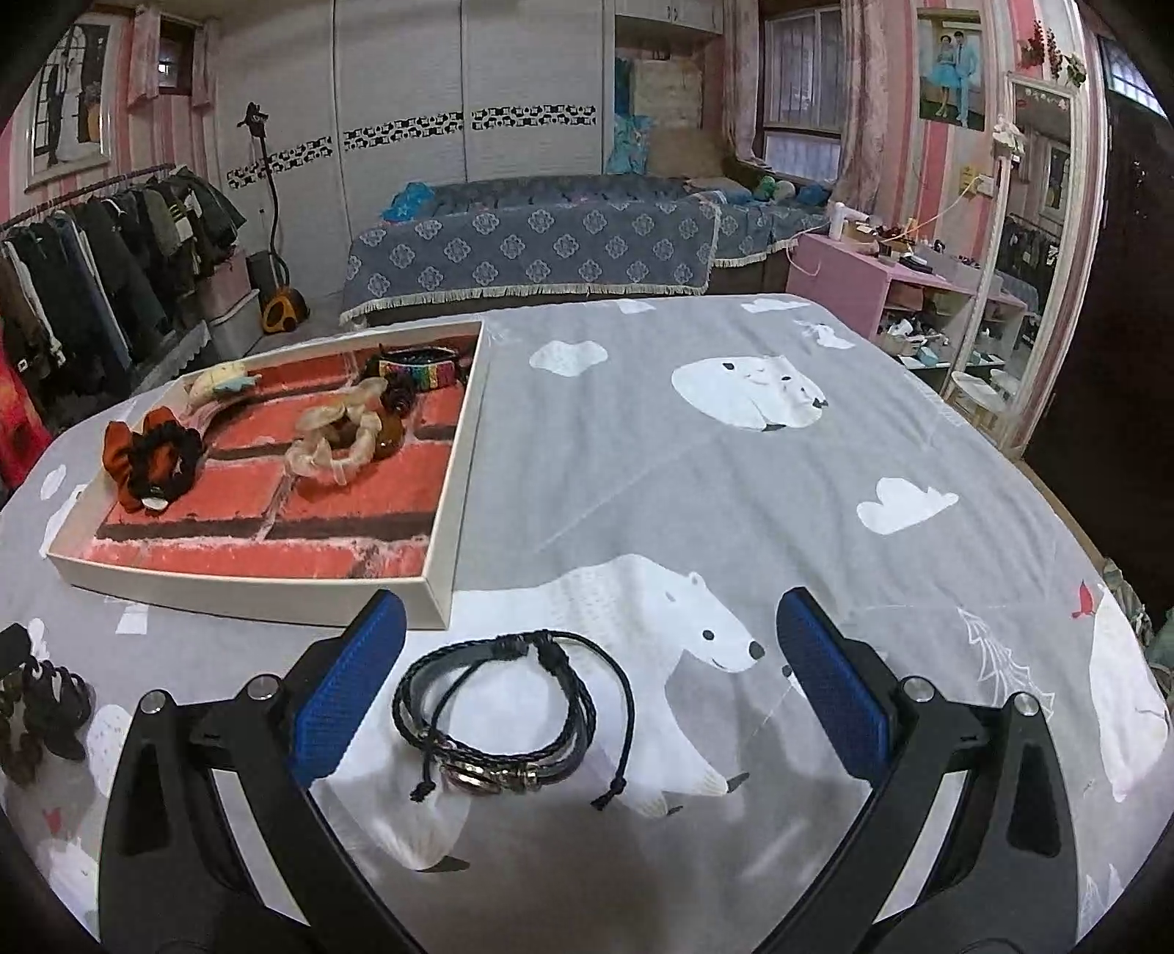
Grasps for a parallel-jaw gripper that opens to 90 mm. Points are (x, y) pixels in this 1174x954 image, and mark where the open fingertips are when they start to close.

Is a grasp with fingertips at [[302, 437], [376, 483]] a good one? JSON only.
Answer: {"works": true}

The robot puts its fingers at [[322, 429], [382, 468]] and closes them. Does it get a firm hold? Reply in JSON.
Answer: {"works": true}

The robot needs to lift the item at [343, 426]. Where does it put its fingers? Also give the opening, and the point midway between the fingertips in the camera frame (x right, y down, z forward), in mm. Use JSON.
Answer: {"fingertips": [[286, 484], [412, 418]], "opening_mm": 90, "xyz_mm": [-142, -10, 247]}

